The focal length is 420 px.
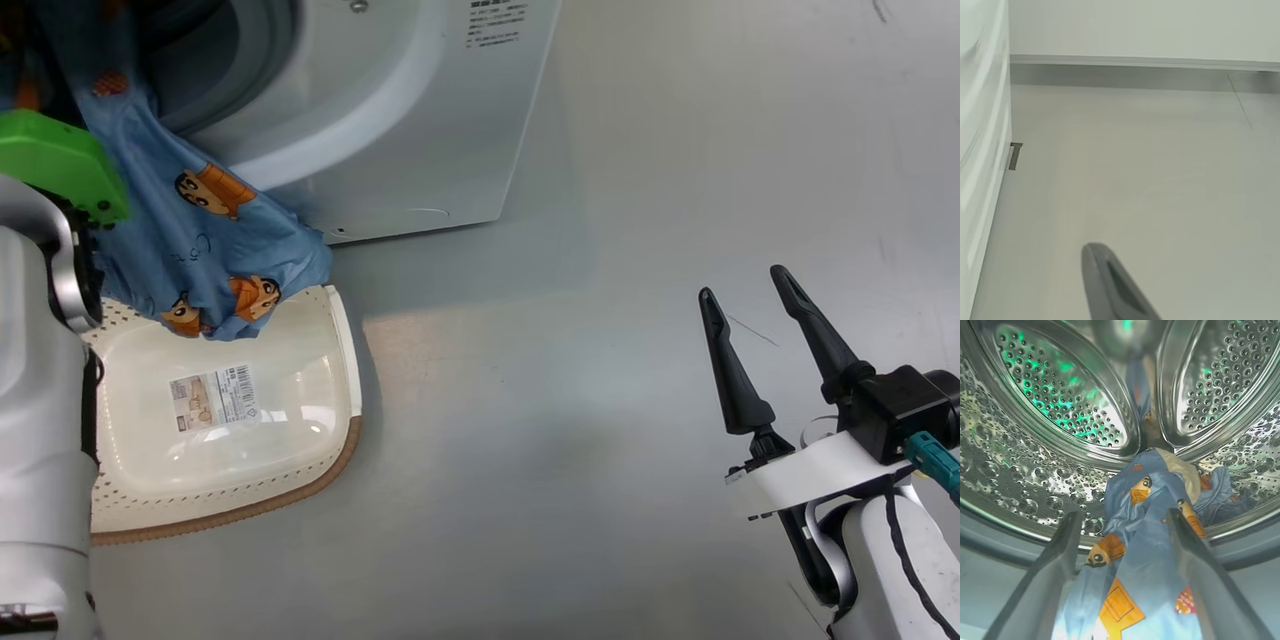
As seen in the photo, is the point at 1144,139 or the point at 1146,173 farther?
the point at 1144,139

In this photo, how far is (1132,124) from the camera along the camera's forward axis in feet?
3.125

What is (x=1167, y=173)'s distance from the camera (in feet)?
2.689

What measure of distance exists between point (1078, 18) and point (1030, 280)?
57.1 centimetres

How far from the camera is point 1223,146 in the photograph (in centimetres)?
91.2

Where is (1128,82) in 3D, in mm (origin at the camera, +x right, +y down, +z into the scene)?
(10, -183, 1116)

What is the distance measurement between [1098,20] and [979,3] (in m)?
0.485

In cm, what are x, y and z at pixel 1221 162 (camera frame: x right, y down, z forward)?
(17.3, 1.0, 86.3)

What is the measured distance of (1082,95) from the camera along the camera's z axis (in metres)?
1.044

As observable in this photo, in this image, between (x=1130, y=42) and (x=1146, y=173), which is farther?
(x=1130, y=42)

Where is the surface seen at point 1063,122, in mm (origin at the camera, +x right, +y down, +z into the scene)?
(-120, -82, 939)

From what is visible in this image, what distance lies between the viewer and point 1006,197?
0.716 metres

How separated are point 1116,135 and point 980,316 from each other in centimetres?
50.1

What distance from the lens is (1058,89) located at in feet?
3.477

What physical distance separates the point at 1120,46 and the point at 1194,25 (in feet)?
0.462

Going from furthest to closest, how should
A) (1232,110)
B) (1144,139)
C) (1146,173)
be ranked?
(1232,110) > (1144,139) > (1146,173)

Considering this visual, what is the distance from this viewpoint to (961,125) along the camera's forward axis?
0.407m

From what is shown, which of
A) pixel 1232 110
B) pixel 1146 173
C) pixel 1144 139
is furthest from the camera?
pixel 1232 110

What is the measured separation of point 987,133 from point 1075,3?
1.460 feet

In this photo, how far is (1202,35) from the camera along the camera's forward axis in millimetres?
980

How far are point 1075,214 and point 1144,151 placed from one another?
0.230 metres

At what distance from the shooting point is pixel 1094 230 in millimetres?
670
